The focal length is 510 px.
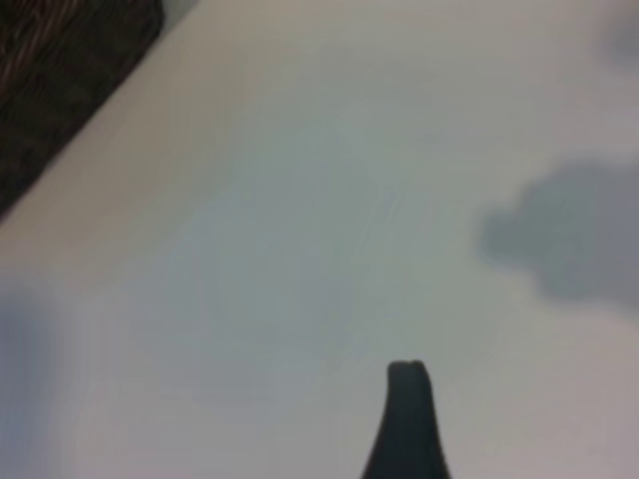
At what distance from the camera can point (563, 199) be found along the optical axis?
0.978ft

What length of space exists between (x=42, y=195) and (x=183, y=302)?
6.58 inches

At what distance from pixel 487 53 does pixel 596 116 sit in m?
0.08

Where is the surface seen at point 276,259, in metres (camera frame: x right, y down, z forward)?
(-0.031, 0.021, 0.341)

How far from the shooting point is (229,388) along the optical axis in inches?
12.72

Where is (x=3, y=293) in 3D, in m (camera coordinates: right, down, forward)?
(-0.247, 0.051, 0.400)

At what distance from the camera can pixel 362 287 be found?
1.041ft

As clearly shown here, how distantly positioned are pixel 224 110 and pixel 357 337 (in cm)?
20.1

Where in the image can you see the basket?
[60,70]

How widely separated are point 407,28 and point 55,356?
0.34 metres

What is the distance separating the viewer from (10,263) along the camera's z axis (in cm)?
40.7

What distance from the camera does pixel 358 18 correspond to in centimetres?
37.9

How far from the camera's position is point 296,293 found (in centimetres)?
32.9

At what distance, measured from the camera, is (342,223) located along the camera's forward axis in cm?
33.4

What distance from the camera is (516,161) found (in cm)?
31.3

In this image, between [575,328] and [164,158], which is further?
[164,158]

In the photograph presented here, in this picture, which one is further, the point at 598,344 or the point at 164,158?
the point at 164,158
